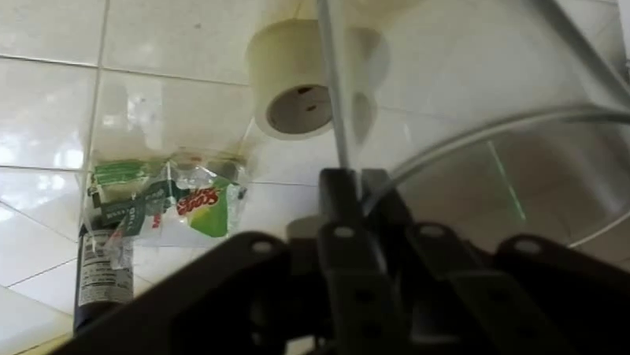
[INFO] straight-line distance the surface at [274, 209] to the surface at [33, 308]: 0.295 m
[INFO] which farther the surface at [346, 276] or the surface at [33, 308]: the surface at [33, 308]
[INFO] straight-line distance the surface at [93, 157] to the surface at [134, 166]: 0.031 m
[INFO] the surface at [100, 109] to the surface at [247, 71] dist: 0.102 m
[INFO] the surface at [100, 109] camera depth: 0.372 m
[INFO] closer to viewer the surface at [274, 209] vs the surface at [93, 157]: the surface at [93, 157]
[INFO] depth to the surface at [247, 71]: 0.372 m
